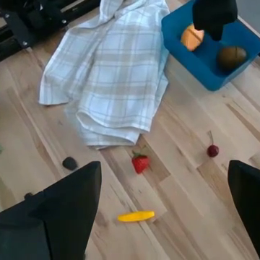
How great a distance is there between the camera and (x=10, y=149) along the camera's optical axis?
497 millimetres

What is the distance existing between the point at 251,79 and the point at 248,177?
18.69 inches

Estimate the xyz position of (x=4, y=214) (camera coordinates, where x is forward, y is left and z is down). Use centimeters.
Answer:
(6.3, 3.2, 2.2)

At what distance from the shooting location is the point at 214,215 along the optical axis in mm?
406

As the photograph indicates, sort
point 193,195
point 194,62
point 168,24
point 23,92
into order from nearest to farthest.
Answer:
1. point 193,195
2. point 194,62
3. point 168,24
4. point 23,92

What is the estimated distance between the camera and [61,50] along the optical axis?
0.563m

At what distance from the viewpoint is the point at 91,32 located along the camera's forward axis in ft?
1.859

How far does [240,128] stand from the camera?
1.488 ft

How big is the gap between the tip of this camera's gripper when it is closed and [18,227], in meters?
0.071

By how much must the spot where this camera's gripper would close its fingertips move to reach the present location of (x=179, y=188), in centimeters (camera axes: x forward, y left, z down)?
(32.1, -7.5, 8.9)

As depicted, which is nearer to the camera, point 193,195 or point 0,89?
point 193,195

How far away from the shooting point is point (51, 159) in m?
0.479

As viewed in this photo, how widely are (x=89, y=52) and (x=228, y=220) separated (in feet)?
1.467

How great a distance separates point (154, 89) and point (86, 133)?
0.528ft

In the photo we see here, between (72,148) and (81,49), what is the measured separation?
236 millimetres

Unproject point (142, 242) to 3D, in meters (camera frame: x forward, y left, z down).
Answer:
(0.407, -0.023, 0.196)

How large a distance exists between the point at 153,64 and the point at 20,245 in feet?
1.544

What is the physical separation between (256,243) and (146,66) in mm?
442

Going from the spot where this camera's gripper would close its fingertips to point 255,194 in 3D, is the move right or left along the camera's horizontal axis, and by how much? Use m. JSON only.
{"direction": "right", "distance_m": 0.027}

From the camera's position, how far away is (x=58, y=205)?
0.221ft

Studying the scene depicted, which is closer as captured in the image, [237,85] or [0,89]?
[237,85]

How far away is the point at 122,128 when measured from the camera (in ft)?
1.482

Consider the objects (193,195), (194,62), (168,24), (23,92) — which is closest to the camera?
(193,195)

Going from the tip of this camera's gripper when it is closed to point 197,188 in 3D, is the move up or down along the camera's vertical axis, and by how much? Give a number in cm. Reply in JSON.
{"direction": "down", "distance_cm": 8.9}

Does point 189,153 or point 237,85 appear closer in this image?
point 189,153

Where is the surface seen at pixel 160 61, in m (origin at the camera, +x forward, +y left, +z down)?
(0.503, -0.067, -0.149)

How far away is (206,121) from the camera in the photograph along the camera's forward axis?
0.467 metres
